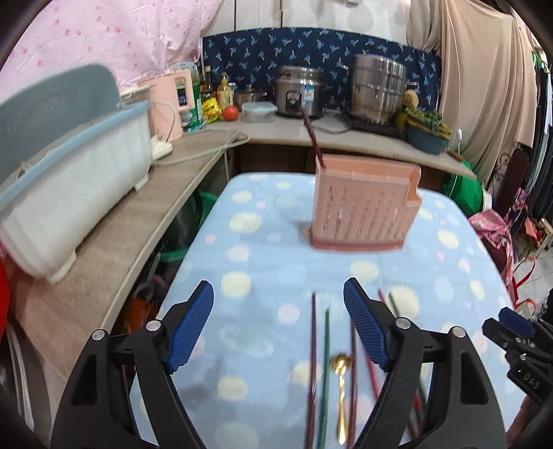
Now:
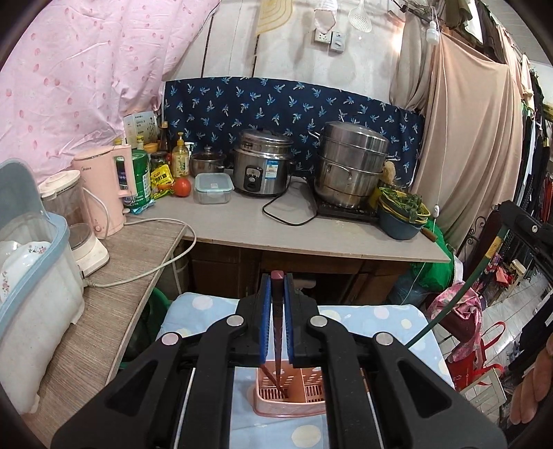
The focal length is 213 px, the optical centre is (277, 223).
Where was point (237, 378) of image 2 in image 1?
[293, 220]
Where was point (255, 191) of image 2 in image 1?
[296, 112]
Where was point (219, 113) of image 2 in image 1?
[256, 58]
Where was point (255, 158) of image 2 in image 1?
[293, 84]
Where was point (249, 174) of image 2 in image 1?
[290, 98]
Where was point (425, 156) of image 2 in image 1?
[445, 91]
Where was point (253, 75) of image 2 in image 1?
[282, 26]
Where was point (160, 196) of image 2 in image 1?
[210, 121]
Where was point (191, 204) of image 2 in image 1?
[239, 124]
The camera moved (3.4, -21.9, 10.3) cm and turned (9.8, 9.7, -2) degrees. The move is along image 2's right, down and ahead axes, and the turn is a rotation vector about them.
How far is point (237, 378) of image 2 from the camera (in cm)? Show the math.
Match in image 1: (293, 220)
Lens distortion: too large to triangulate
Estimated depth: about 30.8 cm
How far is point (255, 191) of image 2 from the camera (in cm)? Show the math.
Match in image 1: (296, 112)
Lens distortion: too large to triangulate
Estimated depth: about 84.7 cm
